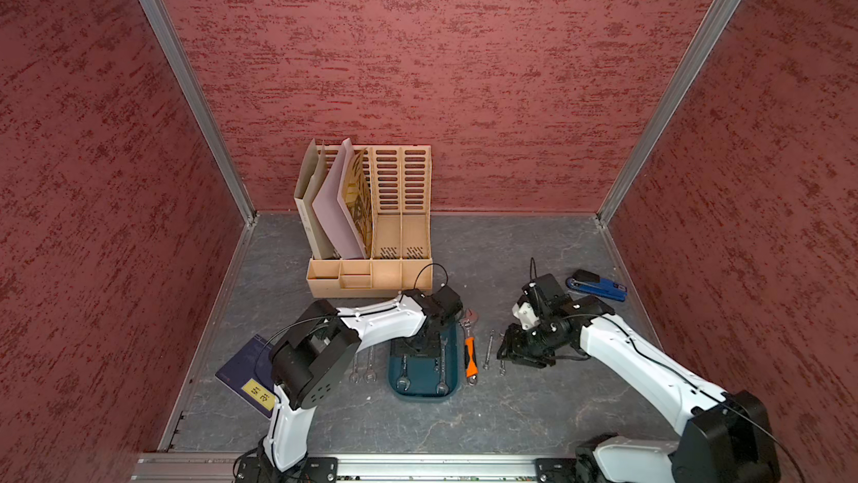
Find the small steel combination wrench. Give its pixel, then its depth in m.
(486, 366), 0.906 m
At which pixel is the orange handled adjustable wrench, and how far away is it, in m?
(472, 368), 0.895 m
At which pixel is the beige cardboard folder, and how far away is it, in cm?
(306, 191), 85.2 cm
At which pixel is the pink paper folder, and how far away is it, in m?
(327, 205), 0.909 m
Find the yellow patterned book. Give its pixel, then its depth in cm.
(356, 163), 98.7 cm
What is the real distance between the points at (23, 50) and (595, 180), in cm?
130.8
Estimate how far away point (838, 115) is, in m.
0.588
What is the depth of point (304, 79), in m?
0.917
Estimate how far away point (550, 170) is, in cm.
113.8
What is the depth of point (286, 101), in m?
0.959
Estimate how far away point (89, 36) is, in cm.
64.4
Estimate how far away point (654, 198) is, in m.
1.028
